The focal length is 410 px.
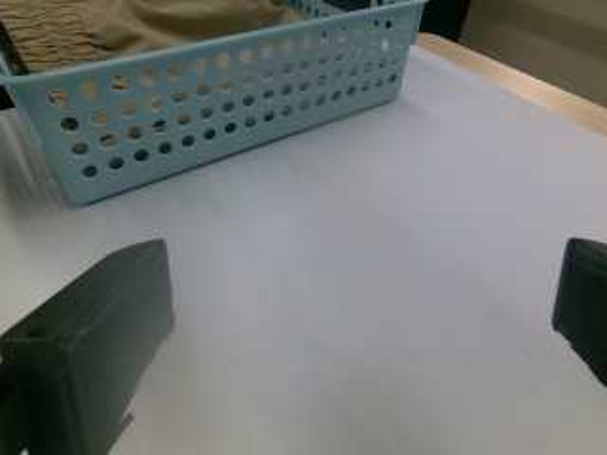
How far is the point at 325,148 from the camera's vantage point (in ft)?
1.006

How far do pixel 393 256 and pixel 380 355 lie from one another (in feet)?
0.205

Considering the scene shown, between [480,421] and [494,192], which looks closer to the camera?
[480,421]

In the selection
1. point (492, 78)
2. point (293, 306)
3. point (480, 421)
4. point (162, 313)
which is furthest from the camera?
point (492, 78)

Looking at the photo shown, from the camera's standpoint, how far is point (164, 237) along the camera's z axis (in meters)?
0.241

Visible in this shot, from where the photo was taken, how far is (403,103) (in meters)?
0.357

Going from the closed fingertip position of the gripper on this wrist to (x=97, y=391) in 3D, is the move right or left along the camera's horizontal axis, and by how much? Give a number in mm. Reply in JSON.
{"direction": "left", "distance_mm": 47}

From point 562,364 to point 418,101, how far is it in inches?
9.85

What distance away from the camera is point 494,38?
1372mm

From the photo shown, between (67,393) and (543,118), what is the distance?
0.388m

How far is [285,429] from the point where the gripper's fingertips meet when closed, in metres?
0.095

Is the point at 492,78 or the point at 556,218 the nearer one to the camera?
the point at 556,218

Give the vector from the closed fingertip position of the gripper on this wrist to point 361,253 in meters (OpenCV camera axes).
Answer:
(0.018, 0.008, 0.121)

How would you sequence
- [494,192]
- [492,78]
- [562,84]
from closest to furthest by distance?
[494,192]
[492,78]
[562,84]

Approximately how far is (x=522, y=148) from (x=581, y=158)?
4.3 centimetres

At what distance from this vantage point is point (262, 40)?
245 mm

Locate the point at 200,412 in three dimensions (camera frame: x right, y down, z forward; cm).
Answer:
(-4.2, 7.6, 17.1)

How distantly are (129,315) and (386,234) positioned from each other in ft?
0.617

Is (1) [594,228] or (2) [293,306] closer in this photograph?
(2) [293,306]

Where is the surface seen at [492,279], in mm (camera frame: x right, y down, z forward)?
(103, 28, 219)

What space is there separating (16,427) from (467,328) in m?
0.185

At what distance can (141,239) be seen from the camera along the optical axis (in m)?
0.240

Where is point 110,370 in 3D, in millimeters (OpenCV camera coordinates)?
(-31, 23, 68)

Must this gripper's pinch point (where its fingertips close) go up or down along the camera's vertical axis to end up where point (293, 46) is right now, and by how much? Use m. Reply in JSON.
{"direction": "up", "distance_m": 0.122}

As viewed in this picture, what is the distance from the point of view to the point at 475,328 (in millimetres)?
198

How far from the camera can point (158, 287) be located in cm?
8.2

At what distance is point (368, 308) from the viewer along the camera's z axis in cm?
20.7
